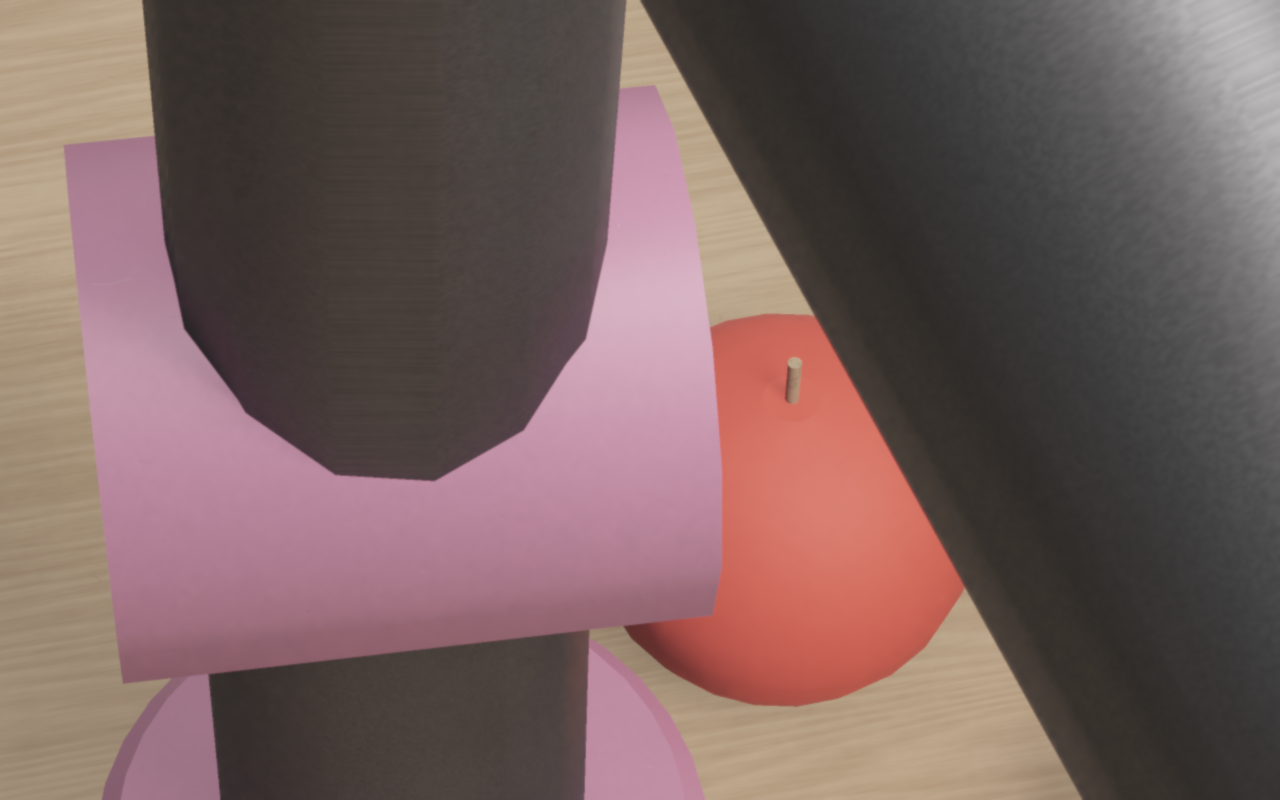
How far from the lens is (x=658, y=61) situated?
89.0cm

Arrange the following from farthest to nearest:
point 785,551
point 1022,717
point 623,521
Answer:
point 1022,717 → point 785,551 → point 623,521

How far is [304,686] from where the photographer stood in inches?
25.60

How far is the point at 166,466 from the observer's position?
1.948ft

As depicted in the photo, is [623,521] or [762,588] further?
[762,588]

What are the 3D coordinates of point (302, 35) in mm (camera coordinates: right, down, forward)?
(-40, -43, 505)

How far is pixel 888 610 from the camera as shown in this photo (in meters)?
0.753

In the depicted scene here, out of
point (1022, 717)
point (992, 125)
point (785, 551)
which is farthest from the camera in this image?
point (1022, 717)

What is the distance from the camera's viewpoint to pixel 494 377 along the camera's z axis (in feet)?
1.910

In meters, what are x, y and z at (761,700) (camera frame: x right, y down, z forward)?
(0.022, 0.054, 0.768)

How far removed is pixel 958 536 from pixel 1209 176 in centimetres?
4.0

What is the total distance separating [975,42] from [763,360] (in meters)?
0.425

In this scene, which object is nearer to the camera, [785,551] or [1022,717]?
[785,551]

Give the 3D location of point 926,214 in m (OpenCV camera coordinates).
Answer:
(0.023, -0.015, 0.339)

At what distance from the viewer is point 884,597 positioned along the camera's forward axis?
2.464ft

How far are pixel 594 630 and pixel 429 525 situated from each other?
0.663 ft

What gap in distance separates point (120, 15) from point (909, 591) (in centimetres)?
23.9

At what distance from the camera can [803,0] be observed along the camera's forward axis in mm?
343

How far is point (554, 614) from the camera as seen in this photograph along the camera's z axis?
0.623 meters

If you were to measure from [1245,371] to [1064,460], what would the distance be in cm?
1.6

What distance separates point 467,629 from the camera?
2.045 ft

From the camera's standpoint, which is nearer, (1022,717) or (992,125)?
(992,125)

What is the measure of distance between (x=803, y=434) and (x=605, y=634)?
74 millimetres
